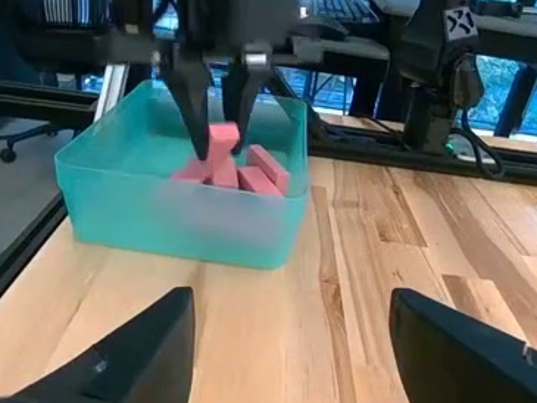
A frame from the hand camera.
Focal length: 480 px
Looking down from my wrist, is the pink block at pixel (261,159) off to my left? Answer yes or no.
Yes

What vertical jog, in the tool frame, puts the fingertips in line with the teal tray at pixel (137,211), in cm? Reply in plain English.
The up/down offset of the teal tray at pixel (137,211) from the tool axis, in the gripper's frame, is 5.7 cm down.

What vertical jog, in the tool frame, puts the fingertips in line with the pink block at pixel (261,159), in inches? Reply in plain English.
The gripper's vertical error to the pink block at pixel (261,159), expressed in its own frame, is 2.1 in down.

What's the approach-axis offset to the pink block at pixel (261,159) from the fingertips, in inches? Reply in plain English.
To be level with the pink block at pixel (261,159), the gripper must still advance 15.1 in.

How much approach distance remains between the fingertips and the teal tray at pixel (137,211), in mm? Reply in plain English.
Along the gripper's pointing direction, the teal tray at pixel (137,211) lies ahead of the fingertips by 234 mm.

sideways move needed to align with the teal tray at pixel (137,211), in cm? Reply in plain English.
Measured left/right from the fingertips, the teal tray at pixel (137,211) sits 10.0 cm to the left.

